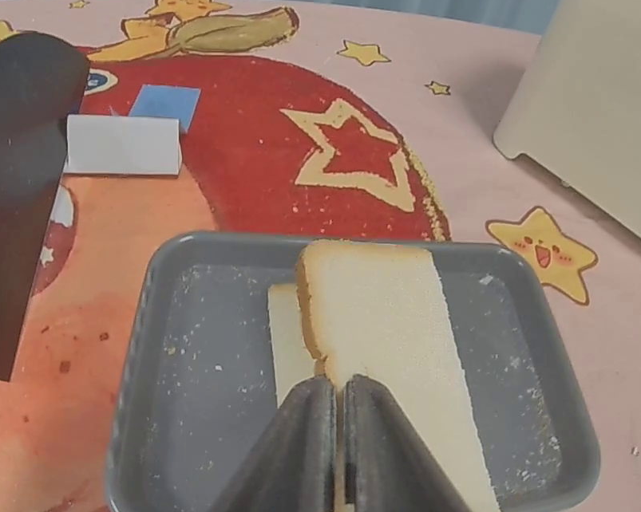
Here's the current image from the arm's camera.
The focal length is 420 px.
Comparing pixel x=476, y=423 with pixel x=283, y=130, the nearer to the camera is pixel x=476, y=423.
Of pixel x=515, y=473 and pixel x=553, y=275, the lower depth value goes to pixel x=515, y=473.
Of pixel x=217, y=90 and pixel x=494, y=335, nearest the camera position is pixel x=494, y=335.
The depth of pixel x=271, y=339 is 14.4 cm.
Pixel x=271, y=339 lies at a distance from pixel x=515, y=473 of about 9.2 cm.
